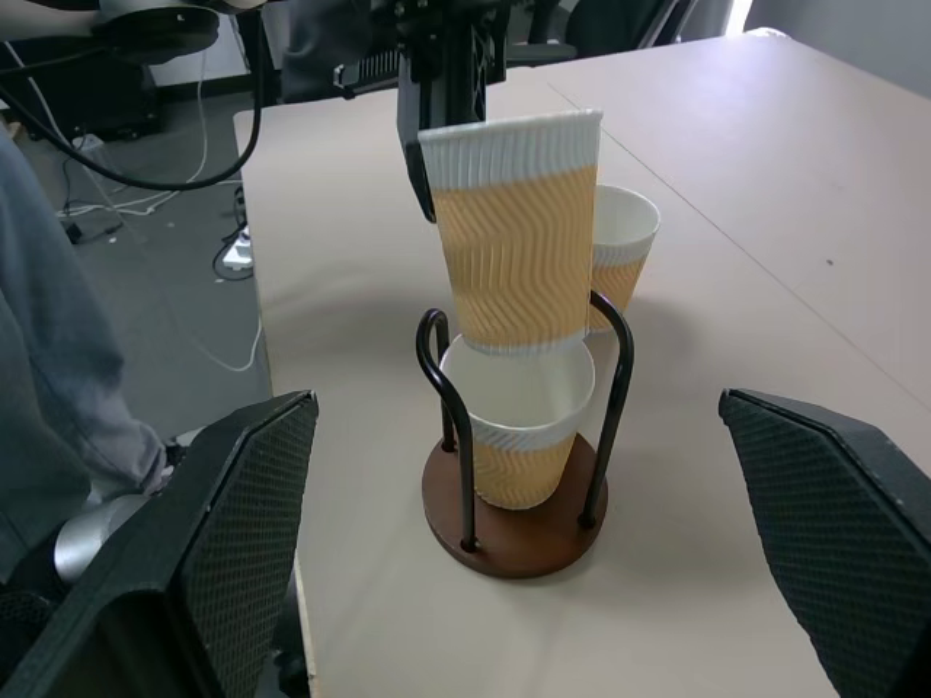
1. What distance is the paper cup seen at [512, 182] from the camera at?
About 19.0 cm
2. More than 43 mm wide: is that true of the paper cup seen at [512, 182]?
Yes
